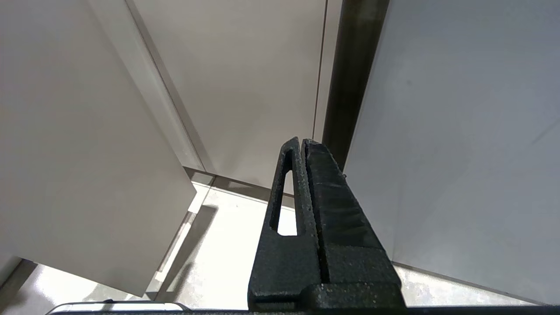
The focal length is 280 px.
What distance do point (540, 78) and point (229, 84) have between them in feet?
1.444

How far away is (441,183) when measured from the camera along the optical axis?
17.67 inches

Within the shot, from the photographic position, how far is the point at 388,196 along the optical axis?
0.531m

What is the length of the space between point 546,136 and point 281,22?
1.177 ft

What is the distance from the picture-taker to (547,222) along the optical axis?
0.440m

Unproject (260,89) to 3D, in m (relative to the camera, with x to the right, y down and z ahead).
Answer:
(-0.035, -0.124, 0.518)

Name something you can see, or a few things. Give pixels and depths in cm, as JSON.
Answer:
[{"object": "cabinet doors", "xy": [240, 78], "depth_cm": 51.0}]

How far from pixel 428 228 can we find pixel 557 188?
0.765 ft

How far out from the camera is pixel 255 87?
20.40 inches

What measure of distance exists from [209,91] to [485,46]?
449 mm

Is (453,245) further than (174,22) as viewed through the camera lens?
Yes

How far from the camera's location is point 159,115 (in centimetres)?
68.9

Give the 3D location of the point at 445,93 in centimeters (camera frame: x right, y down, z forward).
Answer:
(19.1, -7.3, 32.1)

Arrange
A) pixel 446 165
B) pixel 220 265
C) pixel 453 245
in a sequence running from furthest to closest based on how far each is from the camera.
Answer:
pixel 220 265 → pixel 453 245 → pixel 446 165

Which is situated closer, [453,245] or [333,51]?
[333,51]

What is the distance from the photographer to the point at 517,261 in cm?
56.8

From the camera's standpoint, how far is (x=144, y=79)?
0.591 metres

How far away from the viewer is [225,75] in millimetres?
511
